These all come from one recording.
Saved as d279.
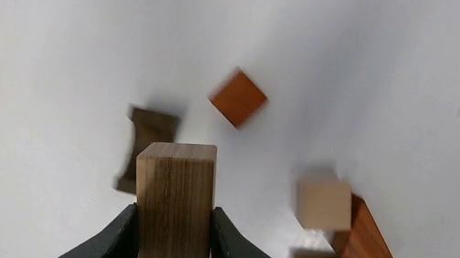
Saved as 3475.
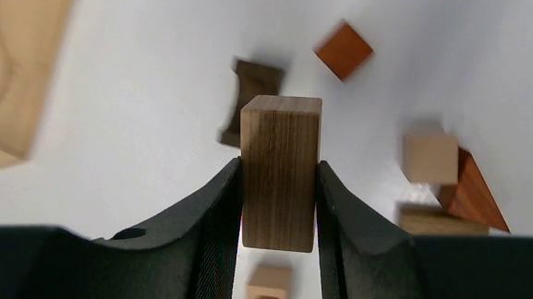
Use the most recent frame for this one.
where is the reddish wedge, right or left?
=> right
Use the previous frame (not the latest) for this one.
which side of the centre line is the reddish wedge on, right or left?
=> right
